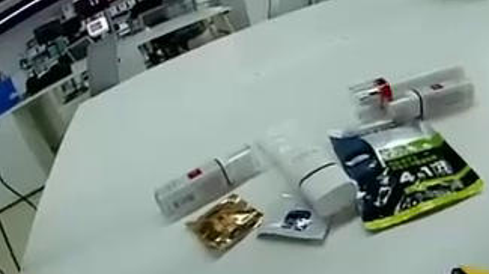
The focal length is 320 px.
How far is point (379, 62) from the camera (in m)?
0.529
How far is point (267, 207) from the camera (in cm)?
30.5
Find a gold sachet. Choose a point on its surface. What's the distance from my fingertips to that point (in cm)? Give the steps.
Where the fingertips would meet: at (253, 252), depth ≈ 12.4 cm
Gold sachet: at (224, 222), depth ≈ 30.0 cm
Forward = object depth - fingertip depth = 30.0 - 12.4 = 17.6 cm
Right of the fingertips ≈ -3.2 cm
Down from the fingertips ≈ 4.0 cm
Total distance = sqrt(forward^2 + right^2 + down^2) = sqrt(17.6^2 + (-3.2)^2 + 4.0^2) = 18.3 cm
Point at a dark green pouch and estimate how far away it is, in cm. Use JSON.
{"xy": [406, 173], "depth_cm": 27.5}
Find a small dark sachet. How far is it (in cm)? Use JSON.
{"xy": [295, 220], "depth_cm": 27.5}
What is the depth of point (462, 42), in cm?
50.7
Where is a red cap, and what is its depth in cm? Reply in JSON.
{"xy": [384, 89], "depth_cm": 36.8}
